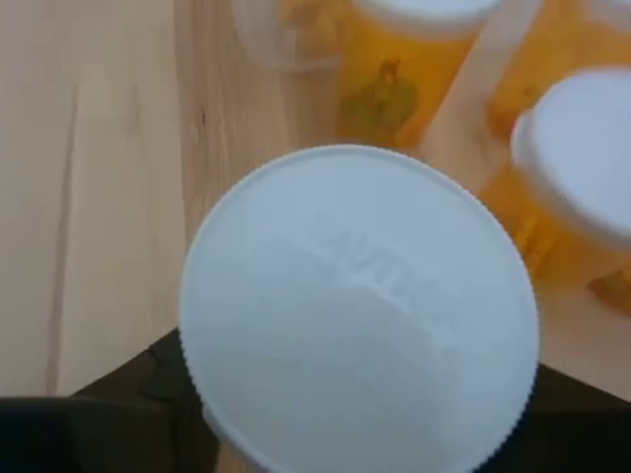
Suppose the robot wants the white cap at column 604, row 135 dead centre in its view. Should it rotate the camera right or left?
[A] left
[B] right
[B]
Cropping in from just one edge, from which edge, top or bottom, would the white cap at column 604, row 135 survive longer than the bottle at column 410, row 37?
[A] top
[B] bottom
[A]
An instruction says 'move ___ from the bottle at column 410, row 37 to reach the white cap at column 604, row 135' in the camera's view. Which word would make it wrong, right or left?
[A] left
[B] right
[A]
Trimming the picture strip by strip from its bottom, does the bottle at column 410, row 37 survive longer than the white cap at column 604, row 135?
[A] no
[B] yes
[B]
